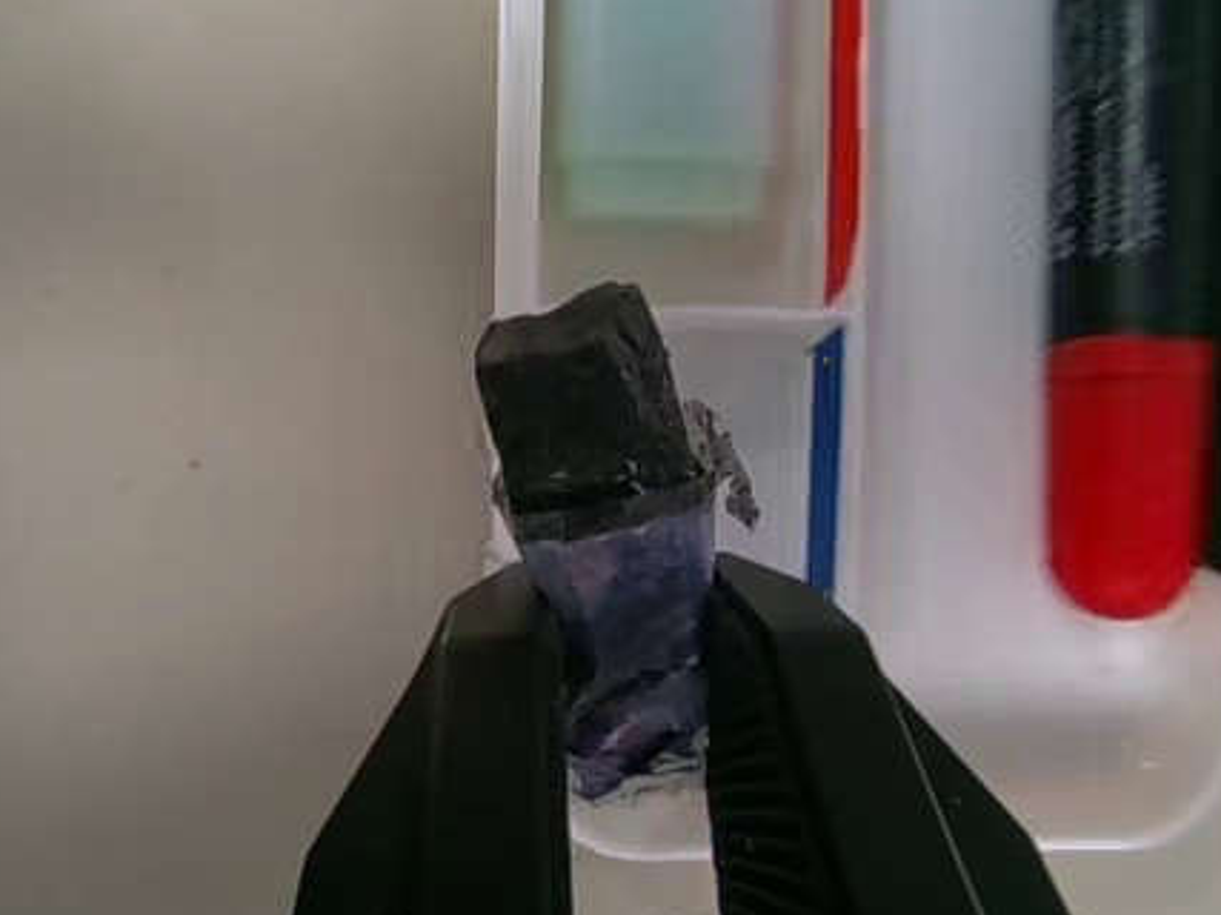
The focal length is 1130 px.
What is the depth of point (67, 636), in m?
0.15
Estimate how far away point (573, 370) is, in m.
0.09
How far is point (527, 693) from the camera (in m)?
0.07
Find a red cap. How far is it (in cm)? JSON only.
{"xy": [1130, 396], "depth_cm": 13.7}
